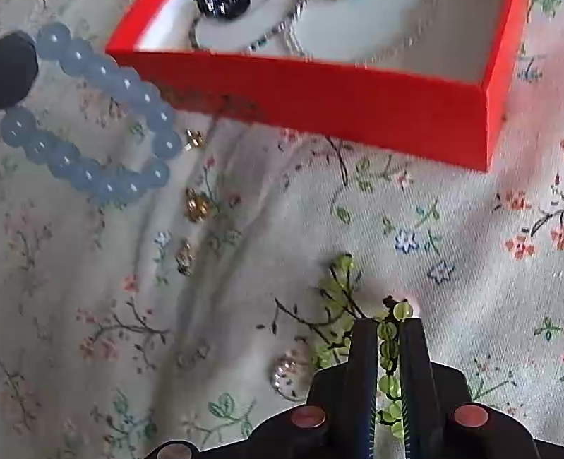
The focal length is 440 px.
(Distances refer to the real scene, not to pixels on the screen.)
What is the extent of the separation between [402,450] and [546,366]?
0.198 ft

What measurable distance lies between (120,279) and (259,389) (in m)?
0.099

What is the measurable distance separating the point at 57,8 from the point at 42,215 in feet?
0.703

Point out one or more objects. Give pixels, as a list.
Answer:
- black cord [389,361]

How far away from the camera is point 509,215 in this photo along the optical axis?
147 mm

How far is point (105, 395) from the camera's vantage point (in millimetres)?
199

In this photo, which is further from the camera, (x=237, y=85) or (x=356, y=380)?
(x=237, y=85)

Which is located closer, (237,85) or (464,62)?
(464,62)

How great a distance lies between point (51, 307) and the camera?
23.1 cm

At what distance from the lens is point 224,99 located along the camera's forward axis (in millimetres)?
195

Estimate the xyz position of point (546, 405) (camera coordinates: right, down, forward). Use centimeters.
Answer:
(9.1, 6.5, 12.6)

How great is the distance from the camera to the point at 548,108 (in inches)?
5.90

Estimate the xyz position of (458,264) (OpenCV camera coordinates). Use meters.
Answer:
(0.065, 0.013, 0.152)

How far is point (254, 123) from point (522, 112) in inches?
4.87

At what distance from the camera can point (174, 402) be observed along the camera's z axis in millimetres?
180

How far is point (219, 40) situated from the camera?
18.8 cm

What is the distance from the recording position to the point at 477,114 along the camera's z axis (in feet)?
0.387

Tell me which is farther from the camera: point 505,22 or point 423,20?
point 423,20
